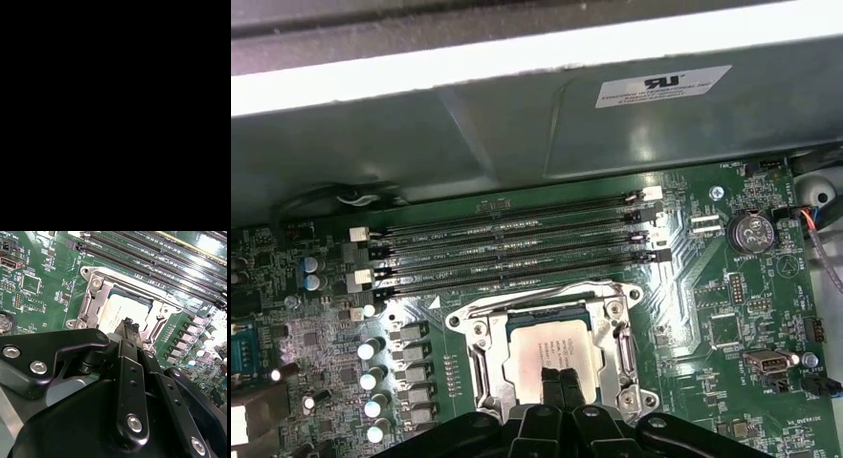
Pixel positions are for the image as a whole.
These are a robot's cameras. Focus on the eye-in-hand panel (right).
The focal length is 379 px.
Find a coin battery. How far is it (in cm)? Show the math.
Pixel: (753, 231)
Edge pixels: (728, 236), (774, 232)
Apparent span = sqrt((774 - 728)**2 + (236 - 232)**2) = 46 px
True span ~ 2.3 cm
Depth = focal length * true span / apparent span = 379 * 2.3 / 46 = 18.9 cm
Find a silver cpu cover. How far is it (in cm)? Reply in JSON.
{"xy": [477, 344], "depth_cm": 19.2}
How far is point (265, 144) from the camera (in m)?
0.102
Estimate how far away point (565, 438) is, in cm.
10.1
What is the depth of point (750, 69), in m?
0.090
